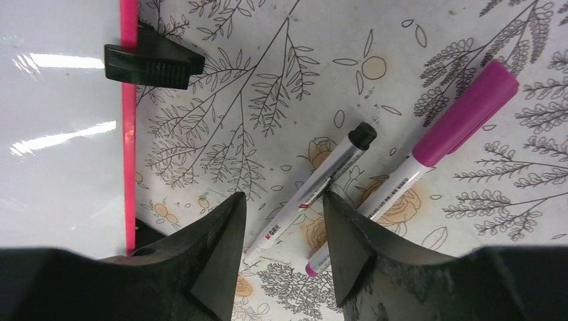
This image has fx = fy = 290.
Suppose this photo were printed on window glass so it reads correctly from indoors. Seen from outdoors, is the black cap @ 362,136 to the left or right of the purple cap @ 491,90?
Answer:
right
Which way, right or left, should you tell someone standing in front of the camera and facing it to turn so the purple cap @ 491,90 is straight ahead?
Answer:
left
